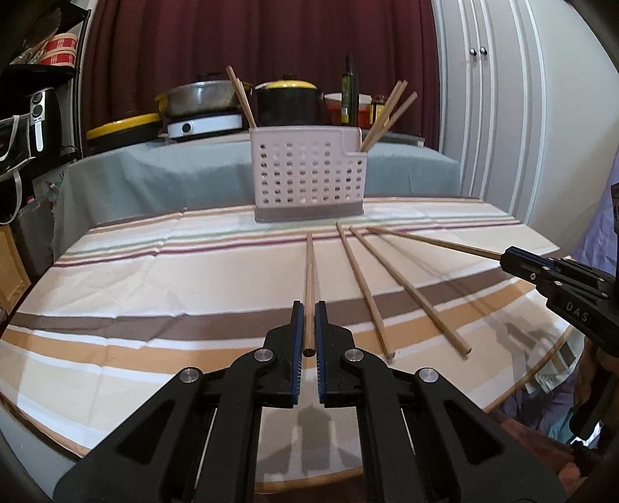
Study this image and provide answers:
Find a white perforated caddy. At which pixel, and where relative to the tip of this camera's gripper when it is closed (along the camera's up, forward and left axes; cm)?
(306, 178), offset (14.2, 21.6, 0.5)

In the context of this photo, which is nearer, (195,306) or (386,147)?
(195,306)

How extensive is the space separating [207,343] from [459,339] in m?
0.203

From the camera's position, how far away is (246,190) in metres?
0.561

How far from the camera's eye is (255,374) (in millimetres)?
65

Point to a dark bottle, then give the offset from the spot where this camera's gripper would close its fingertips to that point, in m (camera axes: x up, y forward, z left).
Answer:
(349, 91), offset (0.534, 0.493, -0.125)

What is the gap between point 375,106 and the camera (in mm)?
649

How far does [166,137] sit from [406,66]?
1064 mm

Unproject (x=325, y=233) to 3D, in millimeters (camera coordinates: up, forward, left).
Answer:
(24, 336, -22)

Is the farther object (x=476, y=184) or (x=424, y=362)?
(x=476, y=184)

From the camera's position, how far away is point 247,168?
1.774ft

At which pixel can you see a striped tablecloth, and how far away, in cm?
(155,279), 23.1 cm

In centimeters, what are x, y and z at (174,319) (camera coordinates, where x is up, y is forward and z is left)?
(-6.2, 18.3, 12.2)

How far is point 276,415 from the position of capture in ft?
0.390

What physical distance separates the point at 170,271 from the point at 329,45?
1.140 meters

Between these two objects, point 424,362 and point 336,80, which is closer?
point 424,362

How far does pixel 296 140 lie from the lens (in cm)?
31.4

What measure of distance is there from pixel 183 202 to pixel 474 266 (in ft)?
2.023

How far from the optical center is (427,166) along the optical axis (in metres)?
0.617

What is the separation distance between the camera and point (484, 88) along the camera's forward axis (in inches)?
25.04
